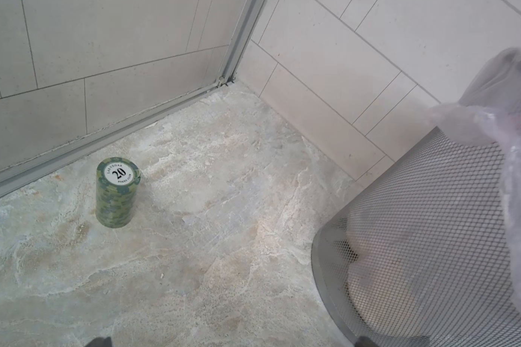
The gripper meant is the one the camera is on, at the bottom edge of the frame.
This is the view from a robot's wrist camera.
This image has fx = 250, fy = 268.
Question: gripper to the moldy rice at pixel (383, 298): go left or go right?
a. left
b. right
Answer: b. right

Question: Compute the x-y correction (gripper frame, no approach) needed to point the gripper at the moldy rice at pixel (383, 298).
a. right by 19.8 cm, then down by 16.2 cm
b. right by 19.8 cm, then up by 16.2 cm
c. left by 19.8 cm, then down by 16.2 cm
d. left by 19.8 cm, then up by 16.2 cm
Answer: a. right by 19.8 cm, then down by 16.2 cm

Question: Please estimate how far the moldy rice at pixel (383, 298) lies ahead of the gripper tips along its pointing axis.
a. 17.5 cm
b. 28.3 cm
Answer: a. 17.5 cm

